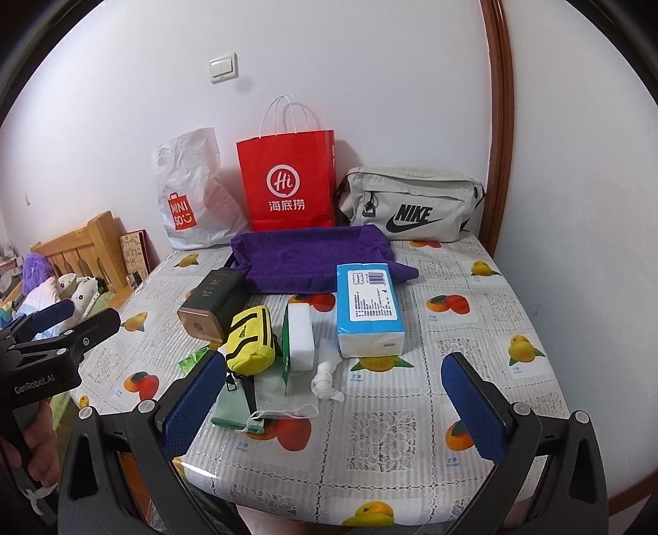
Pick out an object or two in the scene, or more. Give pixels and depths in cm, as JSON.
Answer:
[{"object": "white knotted rag", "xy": [324, 381], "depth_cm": 29.8}, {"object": "blue tissue pack", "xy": [367, 310], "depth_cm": 34.6}]

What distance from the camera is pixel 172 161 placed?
0.482 meters

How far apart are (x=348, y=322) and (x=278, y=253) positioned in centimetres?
32.8

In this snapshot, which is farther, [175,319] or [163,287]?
[163,287]

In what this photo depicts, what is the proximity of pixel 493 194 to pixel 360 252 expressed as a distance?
48.7cm

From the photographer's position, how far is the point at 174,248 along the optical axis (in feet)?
2.170

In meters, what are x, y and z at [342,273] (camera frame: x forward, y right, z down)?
(0.417, 0.013, -0.010)

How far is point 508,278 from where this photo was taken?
64.3 centimetres

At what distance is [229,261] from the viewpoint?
20.98 inches

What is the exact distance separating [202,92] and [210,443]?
2.844 feet

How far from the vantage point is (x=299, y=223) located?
0.648 metres

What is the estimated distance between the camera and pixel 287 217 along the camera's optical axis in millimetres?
645

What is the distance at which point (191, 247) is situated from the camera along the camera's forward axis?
644mm

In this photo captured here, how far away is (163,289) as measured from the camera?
508mm

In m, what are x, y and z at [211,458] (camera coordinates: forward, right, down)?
(0.221, -0.148, 0.214)

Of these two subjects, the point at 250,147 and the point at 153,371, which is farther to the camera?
the point at 250,147

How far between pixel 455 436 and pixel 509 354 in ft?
0.567

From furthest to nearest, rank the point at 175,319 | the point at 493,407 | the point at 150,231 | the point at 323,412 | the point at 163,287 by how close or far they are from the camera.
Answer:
1. the point at 150,231
2. the point at 163,287
3. the point at 175,319
4. the point at 323,412
5. the point at 493,407
